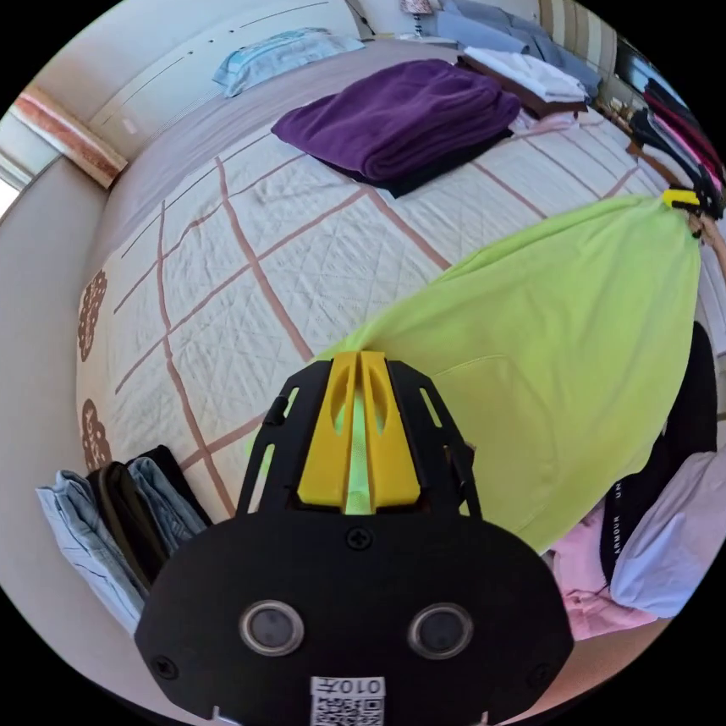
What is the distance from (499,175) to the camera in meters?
0.28

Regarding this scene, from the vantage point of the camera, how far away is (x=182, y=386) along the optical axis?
290 millimetres

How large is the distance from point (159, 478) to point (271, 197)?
1.570ft

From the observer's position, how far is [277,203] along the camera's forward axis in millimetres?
327

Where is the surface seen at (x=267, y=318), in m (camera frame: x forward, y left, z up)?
(0.290, 0.124, 0.058)

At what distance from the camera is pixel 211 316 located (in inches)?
12.04

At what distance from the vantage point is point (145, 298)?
0.34 m

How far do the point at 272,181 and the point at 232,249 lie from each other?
0.16 meters

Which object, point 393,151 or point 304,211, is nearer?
point 393,151

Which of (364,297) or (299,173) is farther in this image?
(299,173)

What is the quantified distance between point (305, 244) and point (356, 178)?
13.8 cm

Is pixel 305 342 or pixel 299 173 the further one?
pixel 299 173

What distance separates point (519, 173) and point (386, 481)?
0.49 meters

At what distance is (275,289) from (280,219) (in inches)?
5.11

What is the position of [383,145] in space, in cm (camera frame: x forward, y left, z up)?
(22.4, -3.1, 27.4)

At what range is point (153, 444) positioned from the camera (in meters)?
0.28

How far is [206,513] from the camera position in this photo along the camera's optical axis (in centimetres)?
25.1

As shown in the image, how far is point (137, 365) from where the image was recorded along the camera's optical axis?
0.31 m

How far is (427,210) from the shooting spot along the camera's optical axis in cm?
28.3

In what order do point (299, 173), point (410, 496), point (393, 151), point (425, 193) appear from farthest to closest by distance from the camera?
point (299, 173), point (425, 193), point (393, 151), point (410, 496)

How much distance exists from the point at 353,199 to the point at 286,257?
13.3cm

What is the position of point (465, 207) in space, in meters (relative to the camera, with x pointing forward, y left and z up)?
(0.277, -0.149, 0.218)

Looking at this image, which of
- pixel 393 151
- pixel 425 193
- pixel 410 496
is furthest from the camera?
pixel 425 193
